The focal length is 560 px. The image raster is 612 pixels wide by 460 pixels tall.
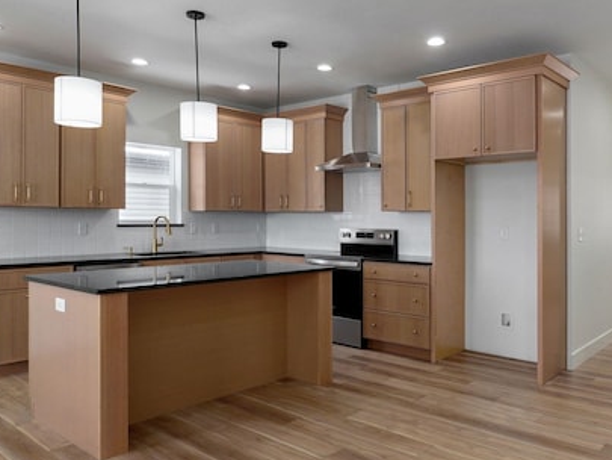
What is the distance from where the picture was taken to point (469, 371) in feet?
15.3

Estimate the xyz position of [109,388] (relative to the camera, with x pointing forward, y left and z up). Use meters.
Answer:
(3.14, 1.05, -0.85)

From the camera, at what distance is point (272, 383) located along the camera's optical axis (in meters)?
4.38

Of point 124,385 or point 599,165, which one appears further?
point 599,165

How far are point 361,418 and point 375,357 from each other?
158cm

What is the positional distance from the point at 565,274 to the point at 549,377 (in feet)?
2.95

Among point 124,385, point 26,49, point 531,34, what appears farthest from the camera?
point 26,49

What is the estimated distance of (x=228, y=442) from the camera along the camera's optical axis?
3.29 m

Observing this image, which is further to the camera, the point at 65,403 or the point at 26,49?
the point at 26,49

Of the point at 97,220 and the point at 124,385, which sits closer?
the point at 124,385

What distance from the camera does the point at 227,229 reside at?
7035 mm

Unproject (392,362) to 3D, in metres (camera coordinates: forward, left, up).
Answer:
(5.00, -0.78, -1.18)

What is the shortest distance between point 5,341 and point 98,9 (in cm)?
271

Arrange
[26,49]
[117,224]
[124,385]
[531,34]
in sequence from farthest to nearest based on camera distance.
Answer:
[117,224]
[26,49]
[531,34]
[124,385]

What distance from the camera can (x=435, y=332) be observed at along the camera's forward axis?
492 cm

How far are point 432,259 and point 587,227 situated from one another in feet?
4.84

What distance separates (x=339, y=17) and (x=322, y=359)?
8.31 ft

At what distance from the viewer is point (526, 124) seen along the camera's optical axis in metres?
4.21

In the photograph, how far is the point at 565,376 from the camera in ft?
14.7

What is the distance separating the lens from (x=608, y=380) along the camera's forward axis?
4342 millimetres

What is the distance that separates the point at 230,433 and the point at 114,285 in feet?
3.65

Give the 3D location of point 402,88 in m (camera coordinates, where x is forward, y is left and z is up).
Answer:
(5.91, -1.05, 1.53)

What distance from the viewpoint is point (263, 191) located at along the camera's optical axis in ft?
23.0
